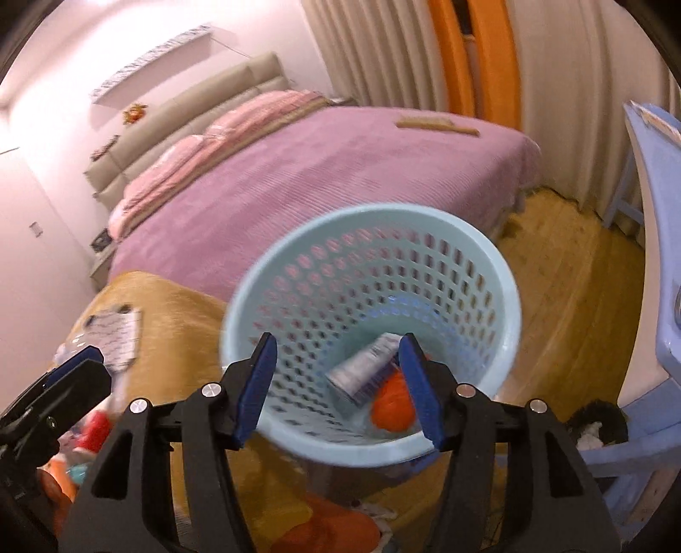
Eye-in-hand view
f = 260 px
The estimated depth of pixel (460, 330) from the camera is 304 millimeters.
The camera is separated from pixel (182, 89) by 1484 millimeters.
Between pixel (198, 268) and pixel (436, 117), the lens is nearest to pixel (198, 268).
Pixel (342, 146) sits 922 millimeters from the camera.
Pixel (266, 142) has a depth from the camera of 1335 millimeters.
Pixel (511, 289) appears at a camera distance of 180 millimeters.
